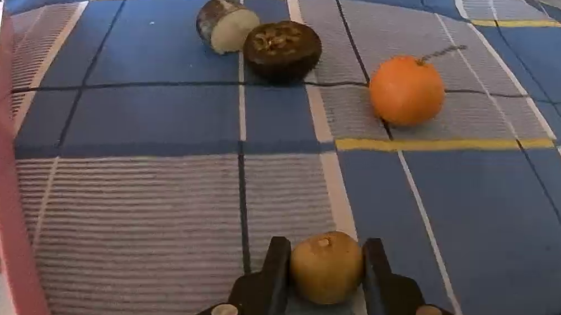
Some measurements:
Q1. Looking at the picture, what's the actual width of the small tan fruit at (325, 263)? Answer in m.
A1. Just about 0.023 m.

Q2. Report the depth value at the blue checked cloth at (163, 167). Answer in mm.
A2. About 140 mm from the camera.

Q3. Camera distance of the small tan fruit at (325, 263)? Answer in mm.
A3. Estimated at 103 mm.

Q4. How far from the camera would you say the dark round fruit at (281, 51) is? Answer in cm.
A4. The dark round fruit at (281, 51) sits about 17.6 cm away.

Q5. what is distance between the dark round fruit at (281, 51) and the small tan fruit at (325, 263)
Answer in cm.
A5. Around 11.7 cm.

